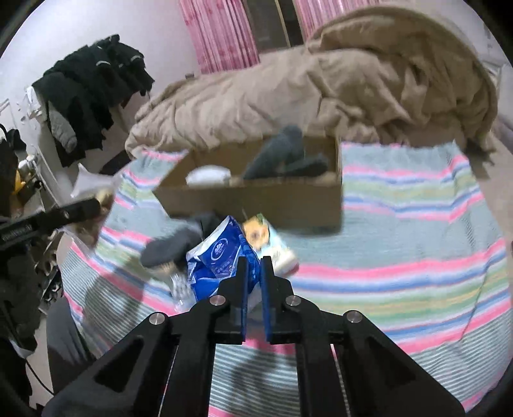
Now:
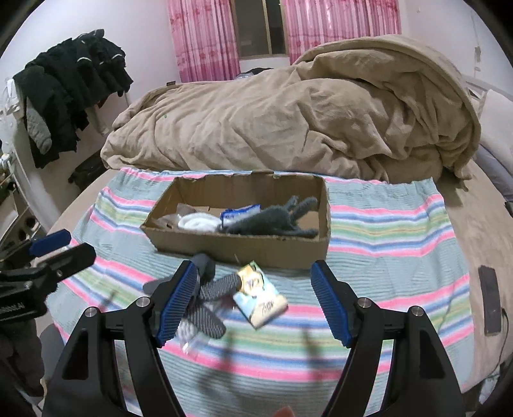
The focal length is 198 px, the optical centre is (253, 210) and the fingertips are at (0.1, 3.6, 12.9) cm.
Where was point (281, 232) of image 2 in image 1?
[284, 170]
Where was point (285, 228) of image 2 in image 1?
[289, 161]
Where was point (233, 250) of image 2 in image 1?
[241, 204]
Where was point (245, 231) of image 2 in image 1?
[250, 175]
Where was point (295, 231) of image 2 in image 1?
[300, 163]
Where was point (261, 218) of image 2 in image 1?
[264, 157]
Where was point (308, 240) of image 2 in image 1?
[317, 180]
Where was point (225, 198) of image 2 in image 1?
[238, 164]
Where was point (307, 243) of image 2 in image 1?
[318, 188]
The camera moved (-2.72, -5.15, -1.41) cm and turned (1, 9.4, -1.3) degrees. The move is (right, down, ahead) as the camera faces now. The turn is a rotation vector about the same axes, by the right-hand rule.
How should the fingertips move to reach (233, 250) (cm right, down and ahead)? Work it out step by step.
Same point in image 1: (241, 204)
Lens distortion: small
Corrected for the turn = (241, 204) rotated by (-1, -9.4, 1.3) degrees = (208, 207)
Disparity in y = 207 − 250 = -43 px
Pixels from centre = 207 − 210 = -3 px
Depth = (focal length × move down − pixels from centre × move ahead) / disparity = (198 × (-5.15) − (-3) × (-1.41)) / (-43) = (-1019.7 − 4.23) / (-43) = -1023.93 / (-43) = 23.8 cm
Right of the camera = (x − centre x) × depth / focal length = (233 − 253) × 23.8 / 198 = -2.4 cm
Down from the camera = (y − centre y) × depth / focal length = (250 − 210) × 23.8 / 198 = 4.8 cm
From the fingertips = (right, down, depth) − fingertips = (-2.4, 4.8, 23.8) − (0.1, 3.6, 12.9) = (-2.5, 1.2, 10.9) cm
If I closed now, would that point be between the fingertips? no
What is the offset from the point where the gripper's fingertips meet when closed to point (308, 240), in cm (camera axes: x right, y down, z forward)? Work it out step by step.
Same point in image 1: (317, 180)
Lens distortion: small
Corrected for the turn = (317, 180) rotated by (-1, -9.4, 1.3) degrees = (283, 186)
Disparity in y = 186 − 240 = -54 px
Pixels from centre = 186 − 210 = -24 px
Depth = (focal length × move down − pixels from centre × move ahead) / disparity = (198 × (-5.15) − (-24) × (-1.41)) / (-54) = (-1019.7 − 33.84) / (-54) = -1053.54 / (-54) = 19.5 cm
Right of the camera ≈ 5.6 cm
Down from the camera ≈ 3.0 cm
From the fingertips = (right, down, depth) − fingertips = (5.6, 3.0, 19.5) − (0.1, 3.6, 12.9) = (5.5, -0.6, 6.6) cm
If I closed now, would that point be between the fingertips? no
